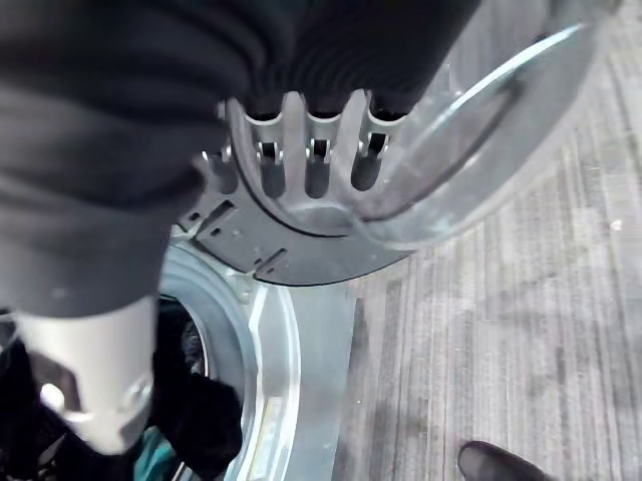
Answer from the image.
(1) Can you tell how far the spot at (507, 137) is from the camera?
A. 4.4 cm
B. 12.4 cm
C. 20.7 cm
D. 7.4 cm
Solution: C.
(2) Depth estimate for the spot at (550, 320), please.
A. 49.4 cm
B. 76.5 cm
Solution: A.
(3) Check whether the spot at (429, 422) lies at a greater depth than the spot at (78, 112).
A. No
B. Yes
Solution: B.
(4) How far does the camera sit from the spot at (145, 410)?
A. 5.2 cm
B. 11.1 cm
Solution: B.
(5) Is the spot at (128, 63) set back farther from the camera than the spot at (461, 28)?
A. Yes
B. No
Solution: B.
